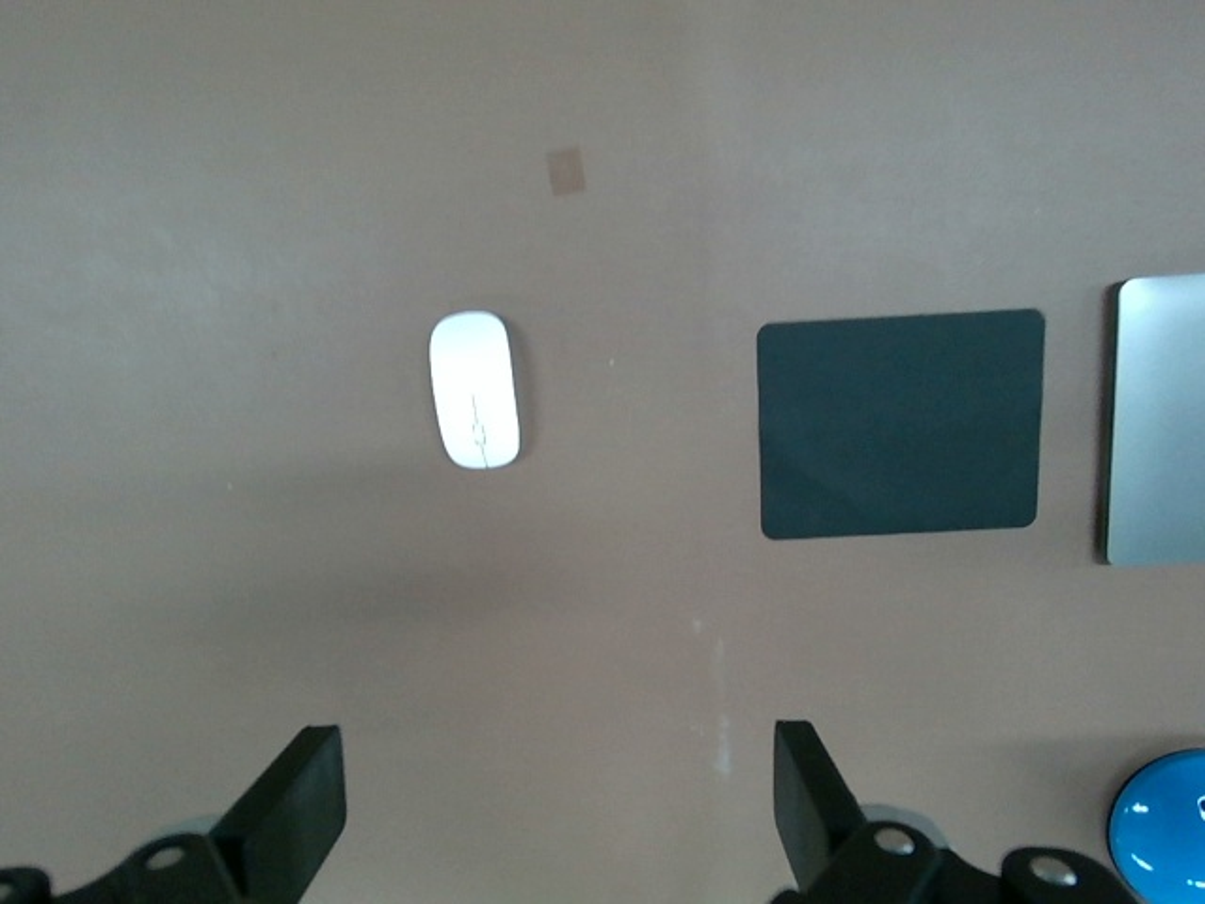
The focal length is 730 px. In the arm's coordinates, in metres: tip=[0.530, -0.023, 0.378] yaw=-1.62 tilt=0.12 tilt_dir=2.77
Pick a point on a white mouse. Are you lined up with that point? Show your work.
White mouse: pixel (471, 343)
Going straight down, the gripper lands at: (614, 439)
Gap right in the picture ≈ -0.101 m
Gap up in the picture ≈ 0.072 m
Picture right, in the arm's axes = (cos(yaw), sin(yaw)) = (cos(-1.62), sin(-1.62)) = (-0.049, -0.999)
Picture up, in the arm's axes = (-sin(yaw), cos(yaw)) = (0.999, -0.049)
Move = gap right × picture right + gap up × picture up = -0.101 × (-0.049, -0.999) + 0.072 × (0.999, -0.049) = (0.077, 0.097) m
New position = tip + move = (0.530, -0.023) + (0.077, 0.097) = (0.607, 0.074) m
Distance to move = √(0.077² + 0.097²) = 0.124 m
Lined up (within 0.02 m)? 0.124 ≥ 0.02, so no
